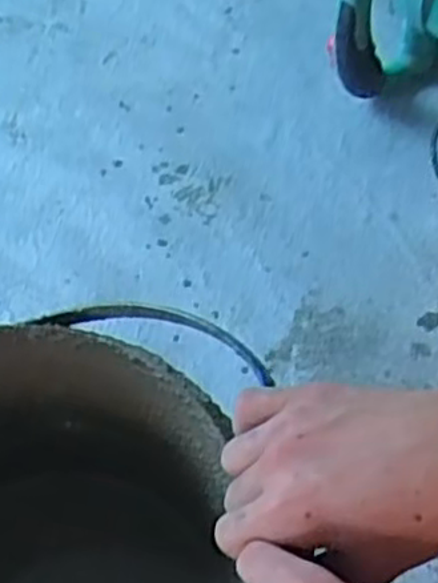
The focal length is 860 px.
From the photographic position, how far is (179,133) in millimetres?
1022

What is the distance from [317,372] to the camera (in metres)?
0.830

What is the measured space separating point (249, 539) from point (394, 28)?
0.710 meters

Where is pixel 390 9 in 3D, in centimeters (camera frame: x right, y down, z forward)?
(16.7, -27.4, 91.4)

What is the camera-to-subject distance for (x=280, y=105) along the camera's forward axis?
40.53 inches

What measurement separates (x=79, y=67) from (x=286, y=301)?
437 millimetres

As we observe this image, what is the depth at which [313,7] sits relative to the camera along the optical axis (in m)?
1.108

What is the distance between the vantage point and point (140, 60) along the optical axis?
1096 mm

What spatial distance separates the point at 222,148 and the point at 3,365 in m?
0.533

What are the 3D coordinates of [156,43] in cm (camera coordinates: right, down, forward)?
(-8.1, -30.7, 112.4)

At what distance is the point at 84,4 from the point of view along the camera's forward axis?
1.166 m

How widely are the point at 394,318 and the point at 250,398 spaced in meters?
0.493

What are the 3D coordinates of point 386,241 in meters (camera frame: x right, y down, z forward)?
(0.170, -0.048, 0.918)

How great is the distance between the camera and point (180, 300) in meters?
0.867

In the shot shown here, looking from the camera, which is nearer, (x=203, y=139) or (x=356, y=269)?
(x=356, y=269)

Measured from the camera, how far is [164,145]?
1.016 meters

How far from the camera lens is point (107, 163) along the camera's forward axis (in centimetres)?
101.2

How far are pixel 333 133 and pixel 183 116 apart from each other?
6.99 inches

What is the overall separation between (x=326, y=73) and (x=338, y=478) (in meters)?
0.781
